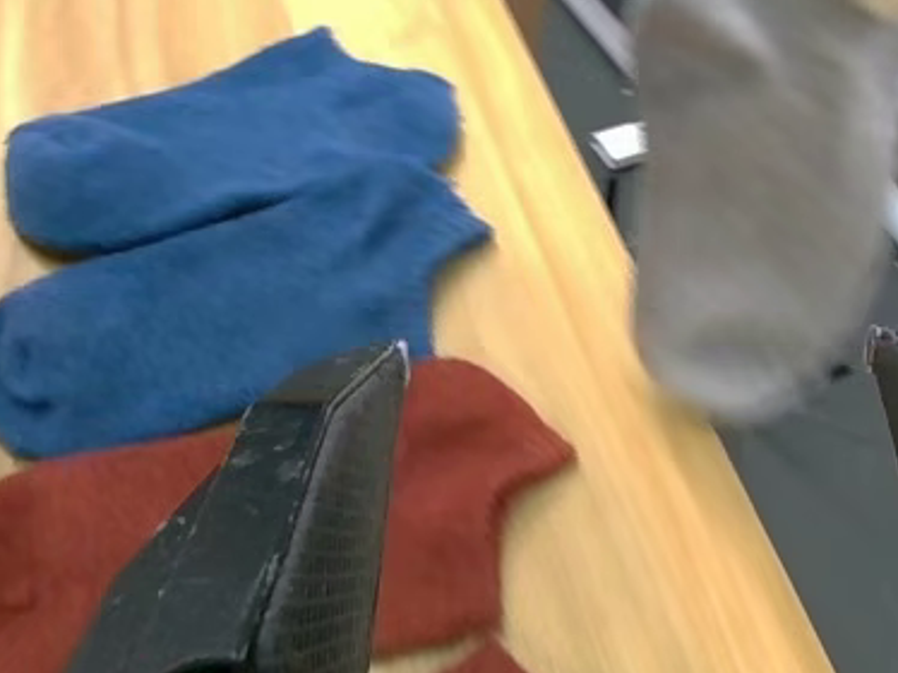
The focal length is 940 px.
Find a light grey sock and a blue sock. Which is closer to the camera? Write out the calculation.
Light grey sock: pixel (767, 75), depth ≈ 21.4 cm
Blue sock: pixel (121, 174), depth ≈ 35.5 cm
Comparison: 21.4 < 35.5
Answer: light grey sock
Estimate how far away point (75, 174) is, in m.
0.35
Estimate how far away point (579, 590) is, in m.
0.29
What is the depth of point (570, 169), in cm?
42.4
